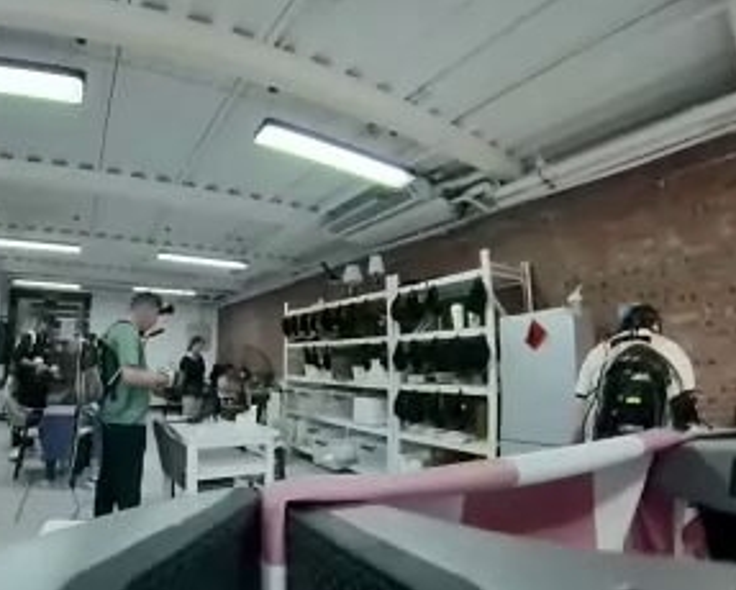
Looking at the spot at pixel (103, 24) and the spot at pixel (334, 273), the camera sits closer to the spot at pixel (103, 24).
Looking at the spot at pixel (291, 298) and the spot at pixel (365, 303), the camera sits closer to the spot at pixel (365, 303).
Looking at the spot at pixel (165, 111) and the spot at pixel (606, 252), the camera sits closer to the spot at pixel (165, 111).
The camera's distance to the spot at pixel (537, 24) comes out to 1.8 m.
The real-world distance between the spot at pixel (103, 24) and the spot at pixel (365, 303) is approximately 3.2 m.
Straight-line distance, the spot at pixel (606, 252) to the spot at pixel (165, 111): 3.3 m.
